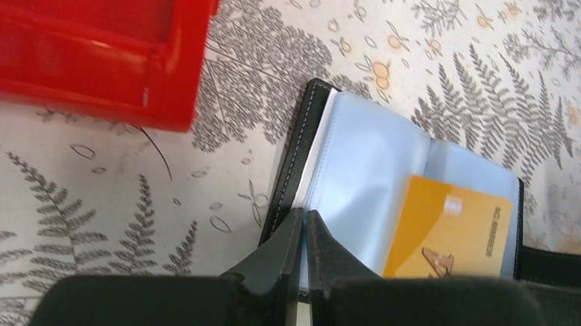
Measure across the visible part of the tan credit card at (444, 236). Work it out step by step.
Real span: about 5.1 cm
Opposite edges: (397, 225), (502, 251)
Apparent span = sqrt((502 - 397)^2 + (251 - 225)^2) = 108 px
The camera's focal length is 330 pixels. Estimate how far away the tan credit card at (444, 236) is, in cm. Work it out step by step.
Distance = focal length * real span / apparent span = 330 * 5.1 / 108 = 15.6 cm
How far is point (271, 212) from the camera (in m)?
0.149
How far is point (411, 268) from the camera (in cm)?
16.0
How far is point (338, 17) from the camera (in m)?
0.185
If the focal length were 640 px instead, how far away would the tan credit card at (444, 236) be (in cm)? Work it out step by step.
Distance = focal length * real span / apparent span = 640 * 5.1 / 108 = 30.2 cm
